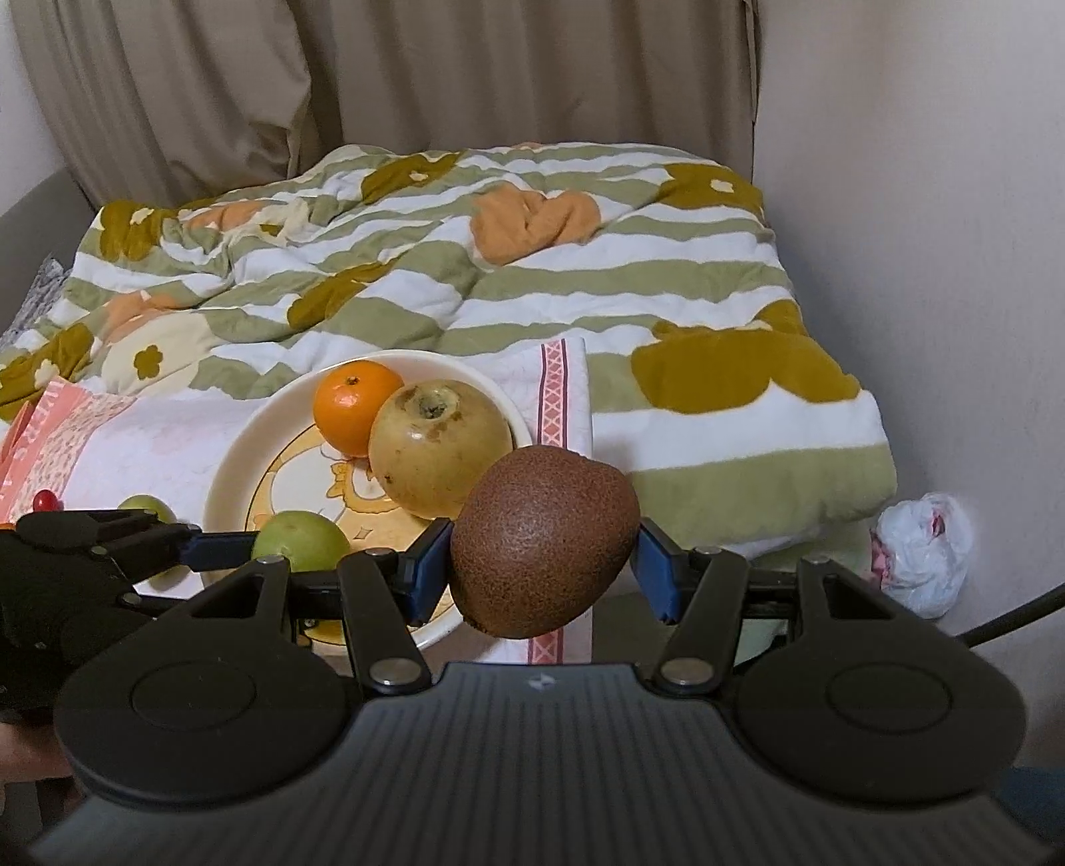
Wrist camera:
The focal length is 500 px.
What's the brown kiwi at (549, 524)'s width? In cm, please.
4.3 centimetres

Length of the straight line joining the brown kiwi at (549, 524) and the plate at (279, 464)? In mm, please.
245 millimetres

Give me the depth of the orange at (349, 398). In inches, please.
10.5 inches

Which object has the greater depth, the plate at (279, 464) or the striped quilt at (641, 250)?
The striped quilt

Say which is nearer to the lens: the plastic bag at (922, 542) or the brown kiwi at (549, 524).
The brown kiwi

